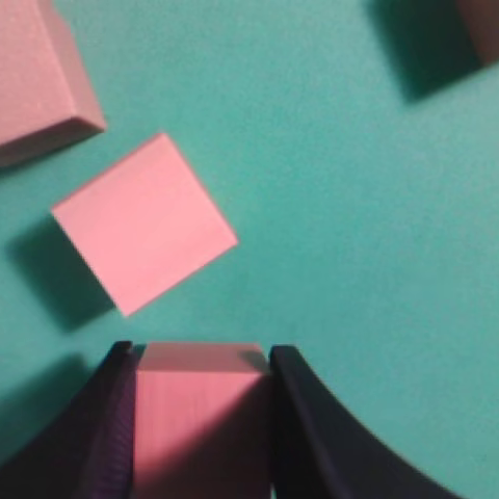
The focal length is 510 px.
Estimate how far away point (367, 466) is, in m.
0.072
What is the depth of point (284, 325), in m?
0.143
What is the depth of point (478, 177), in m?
0.138
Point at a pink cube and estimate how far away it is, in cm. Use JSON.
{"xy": [145, 224], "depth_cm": 11.2}
